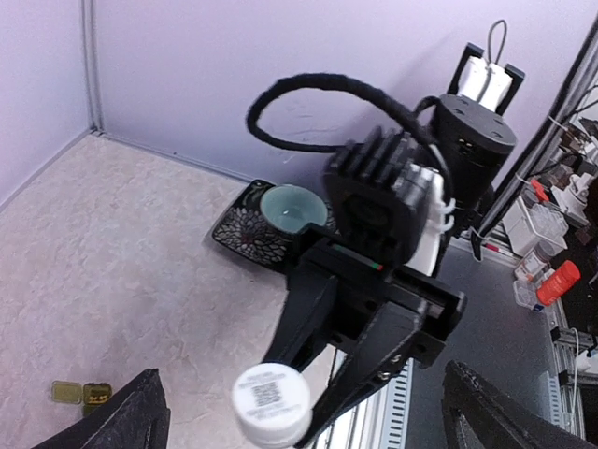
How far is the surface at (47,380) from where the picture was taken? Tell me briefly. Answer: The range from the camera to the surface at (47,380) is 13.0 in.
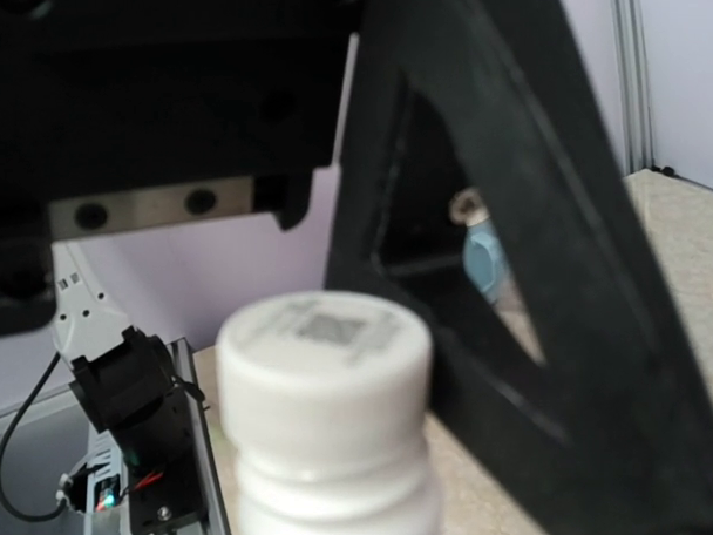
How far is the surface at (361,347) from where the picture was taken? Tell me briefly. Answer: The range from the camera to the surface at (361,347) is 2.6 in.
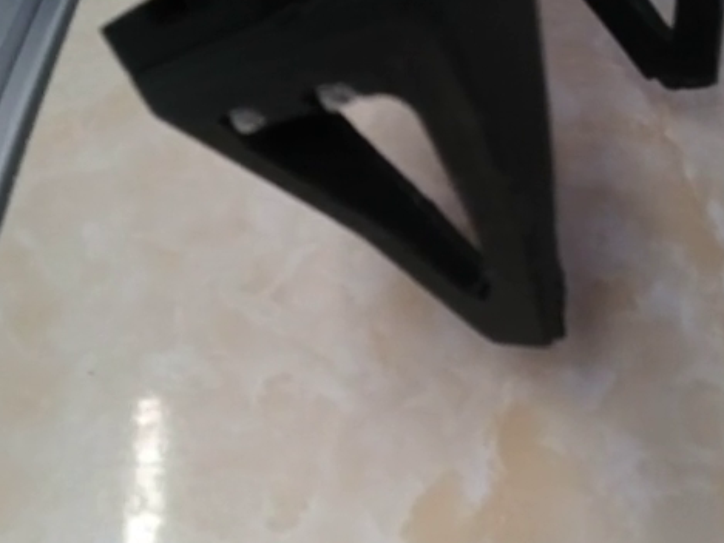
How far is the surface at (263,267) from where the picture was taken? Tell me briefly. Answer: The range from the camera to the surface at (263,267) is 7.6 in.
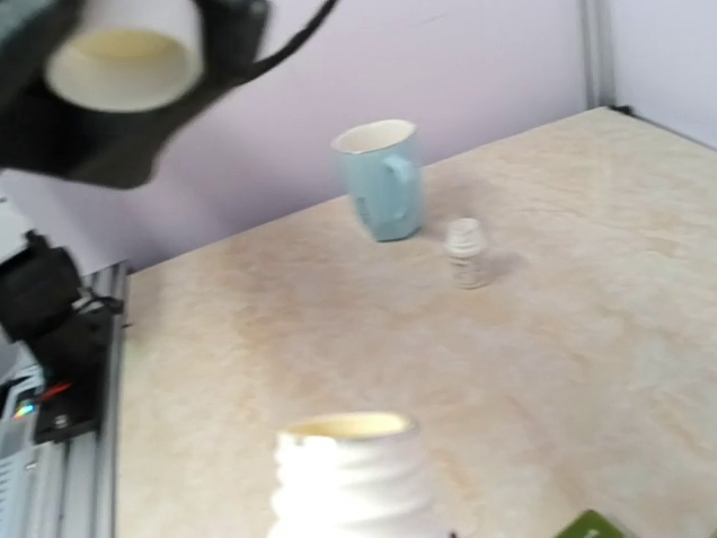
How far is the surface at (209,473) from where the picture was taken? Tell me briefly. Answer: The range from the camera to the surface at (209,473) is 15.8 in.
